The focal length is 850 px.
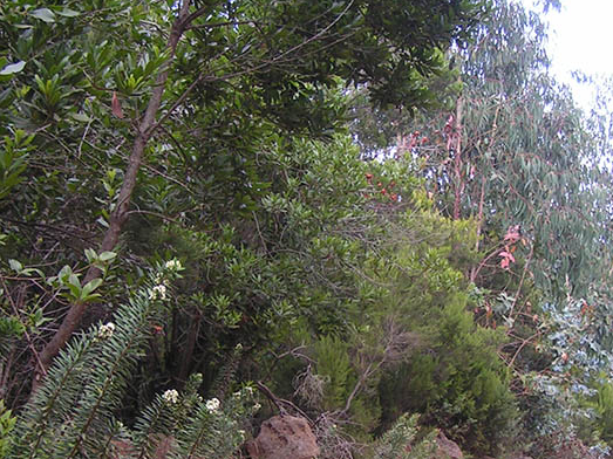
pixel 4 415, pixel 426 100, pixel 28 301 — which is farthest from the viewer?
pixel 426 100

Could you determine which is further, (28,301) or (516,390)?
(516,390)

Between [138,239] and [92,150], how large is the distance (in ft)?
5.64

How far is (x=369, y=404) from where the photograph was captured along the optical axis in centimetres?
1160

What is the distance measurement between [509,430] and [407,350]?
181 inches

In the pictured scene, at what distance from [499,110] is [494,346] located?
6176 mm

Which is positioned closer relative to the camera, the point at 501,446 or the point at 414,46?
the point at 414,46

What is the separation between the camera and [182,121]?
590 cm

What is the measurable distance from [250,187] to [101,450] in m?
3.05

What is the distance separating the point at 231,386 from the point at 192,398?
11.1 feet

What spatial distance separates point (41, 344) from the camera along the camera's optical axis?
16.1 feet

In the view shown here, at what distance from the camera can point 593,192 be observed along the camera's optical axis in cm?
2016

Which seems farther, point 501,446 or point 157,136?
point 501,446

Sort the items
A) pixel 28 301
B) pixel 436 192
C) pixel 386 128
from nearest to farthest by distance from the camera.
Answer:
pixel 28 301
pixel 386 128
pixel 436 192

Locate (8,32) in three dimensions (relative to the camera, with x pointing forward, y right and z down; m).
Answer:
(3.85, -1.28, -0.85)

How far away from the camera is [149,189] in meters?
5.31

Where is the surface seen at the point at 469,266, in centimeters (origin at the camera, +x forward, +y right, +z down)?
(1639, 317, 72)

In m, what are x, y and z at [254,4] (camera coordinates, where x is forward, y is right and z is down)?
(5.51, -0.32, -1.41)

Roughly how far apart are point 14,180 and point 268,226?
4.48 m

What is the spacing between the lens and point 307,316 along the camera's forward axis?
6982mm

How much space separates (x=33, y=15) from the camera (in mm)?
3453

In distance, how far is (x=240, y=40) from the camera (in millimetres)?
5415

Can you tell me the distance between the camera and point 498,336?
605 inches
